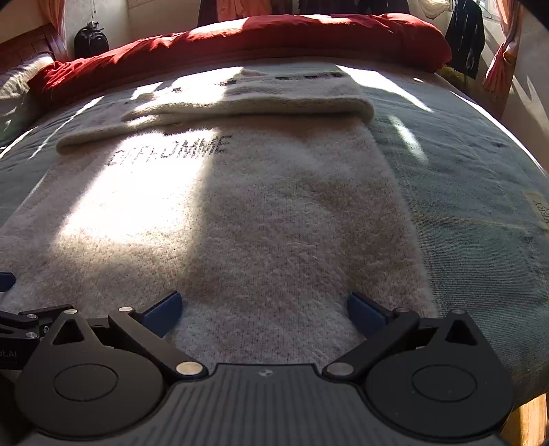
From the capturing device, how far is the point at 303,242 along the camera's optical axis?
16.1 cm

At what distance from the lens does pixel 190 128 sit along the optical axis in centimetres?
28.1

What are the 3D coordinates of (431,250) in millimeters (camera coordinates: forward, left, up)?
(161, -123, -10)

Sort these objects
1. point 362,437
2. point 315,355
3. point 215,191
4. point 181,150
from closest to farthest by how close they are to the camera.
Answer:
point 362,437, point 315,355, point 215,191, point 181,150

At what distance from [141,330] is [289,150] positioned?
0.201 meters

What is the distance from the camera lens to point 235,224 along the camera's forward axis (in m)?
0.175

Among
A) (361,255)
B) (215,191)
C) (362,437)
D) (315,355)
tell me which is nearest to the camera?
(362,437)

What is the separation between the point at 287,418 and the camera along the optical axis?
0.043 metres

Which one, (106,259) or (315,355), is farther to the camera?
(106,259)

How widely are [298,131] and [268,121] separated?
42mm

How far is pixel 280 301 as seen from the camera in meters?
0.139

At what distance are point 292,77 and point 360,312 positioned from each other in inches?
14.95

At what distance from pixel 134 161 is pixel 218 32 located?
67.5 cm

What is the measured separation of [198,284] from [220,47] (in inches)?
30.98

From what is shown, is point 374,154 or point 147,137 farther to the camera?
point 147,137

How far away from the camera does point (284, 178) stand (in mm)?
201

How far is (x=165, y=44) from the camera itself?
0.629 m

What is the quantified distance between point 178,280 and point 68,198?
195 mm

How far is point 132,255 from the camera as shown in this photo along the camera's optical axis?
0.166 m

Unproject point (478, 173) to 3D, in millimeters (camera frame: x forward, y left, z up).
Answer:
(228, -264, 78)

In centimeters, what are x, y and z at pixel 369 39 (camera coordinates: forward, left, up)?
(58.1, -32.7, 62.1)

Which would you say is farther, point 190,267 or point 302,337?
point 190,267

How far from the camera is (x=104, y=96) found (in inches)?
24.29
